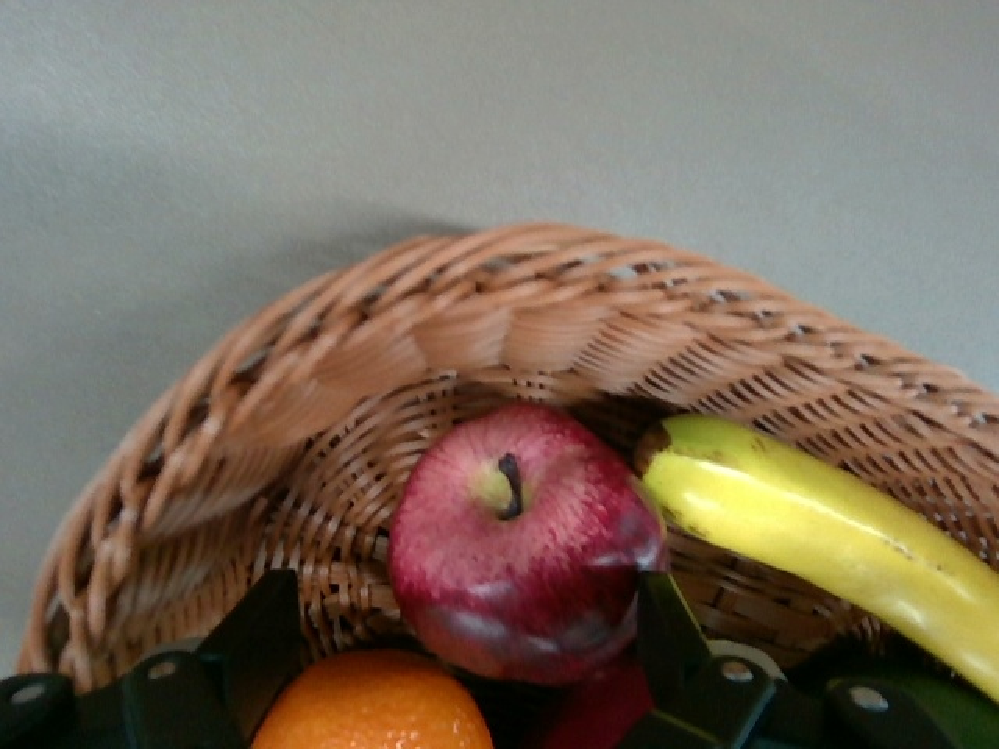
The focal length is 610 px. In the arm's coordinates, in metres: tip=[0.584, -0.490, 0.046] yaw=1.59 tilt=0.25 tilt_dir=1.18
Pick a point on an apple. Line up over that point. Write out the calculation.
Apple: at (523, 537)
Where the gripper would land: (466, 609)
Error right in the picture ≈ 0.012 m
Error up in the picture ≈ 0.029 m
Picture right, in the arm's axes = (cos(yaw), sin(yaw)) = (cos(1.59), sin(1.59)) = (-0.019, 1.000)
Picture up, in the arm's axes = (-sin(yaw), cos(yaw)) = (-1.000, -0.019)
Move = error right · picture right + error up · picture up = 0.012 · (-0.019, 1.000) + 0.029 · (-1.000, -0.019) = (-0.029, 0.011) m
New position = tip + move = (0.584, -0.490) + (-0.029, 0.011) = (0.555, -0.479) m
Length of the move = √((-0.029)² + 0.011²) = 0.031 m
Lined up to begin with (within 0.02 m)? 0.031 ≥ 0.02, so no
